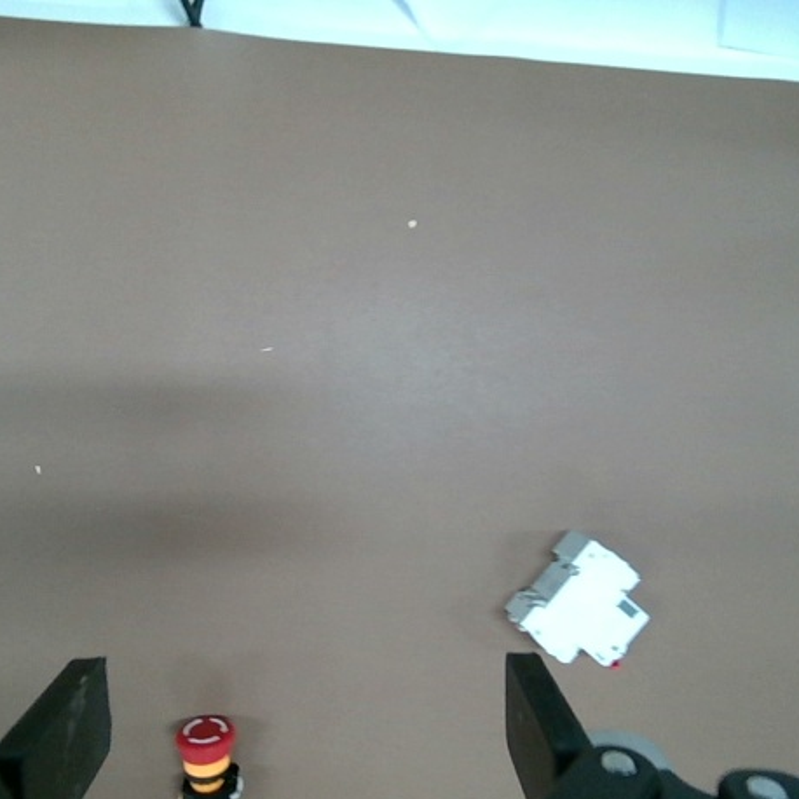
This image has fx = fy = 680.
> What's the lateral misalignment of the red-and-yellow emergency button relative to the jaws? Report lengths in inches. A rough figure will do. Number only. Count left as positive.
3
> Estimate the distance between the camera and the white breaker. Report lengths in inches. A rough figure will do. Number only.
17
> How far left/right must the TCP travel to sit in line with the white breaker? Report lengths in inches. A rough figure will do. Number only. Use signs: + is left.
-6
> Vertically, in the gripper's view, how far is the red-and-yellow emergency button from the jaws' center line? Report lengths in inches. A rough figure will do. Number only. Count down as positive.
7
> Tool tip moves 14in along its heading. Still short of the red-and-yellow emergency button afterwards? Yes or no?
No.
